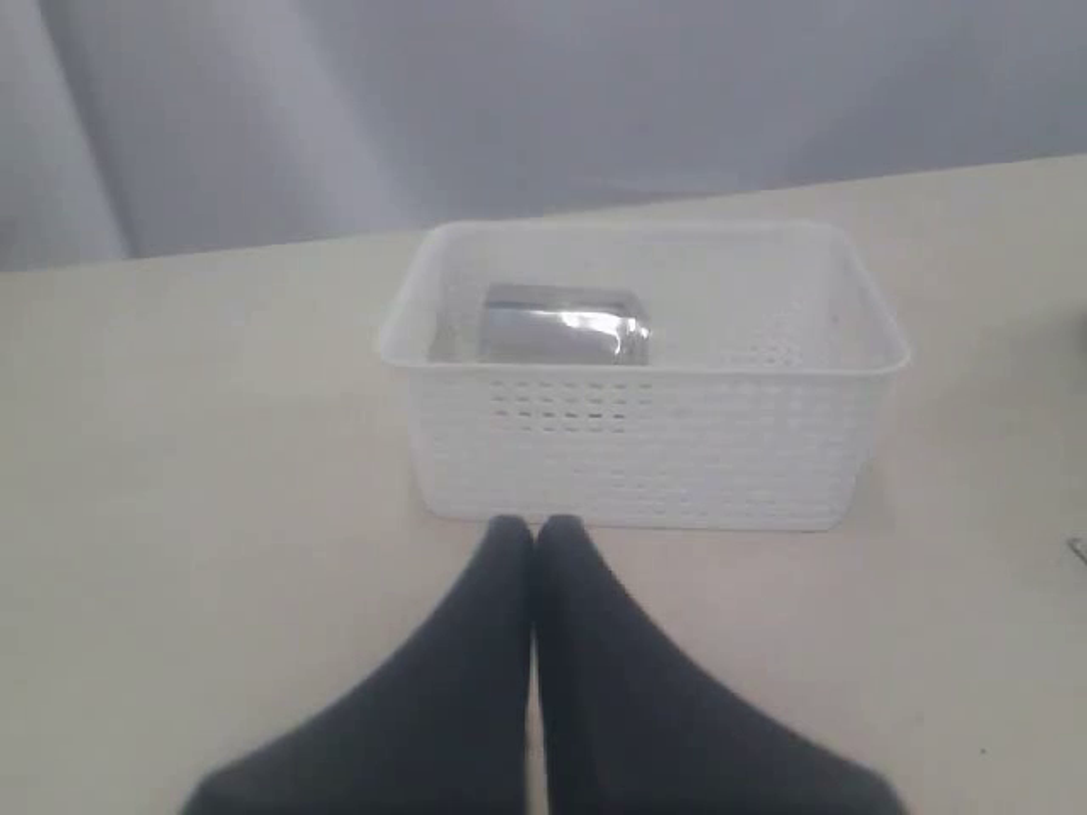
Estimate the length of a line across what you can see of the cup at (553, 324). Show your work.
True span: about 9.1 cm
Endpoints: (479, 323), (647, 327)
Span in pixels = sqrt((647 - 479)^2 + (327 - 323)^2) = 168 px
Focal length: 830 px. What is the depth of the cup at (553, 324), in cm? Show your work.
Distance from the camera = focal length * true span / span in pixels = 830 * 9.1 / 168 = 45.0 cm
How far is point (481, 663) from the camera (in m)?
0.08
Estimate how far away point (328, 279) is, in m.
0.60
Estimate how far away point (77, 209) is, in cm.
65.5
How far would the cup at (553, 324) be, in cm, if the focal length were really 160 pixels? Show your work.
Distance from the camera = focal length * true span / span in pixels = 160 * 9.1 / 168 = 8.7 cm
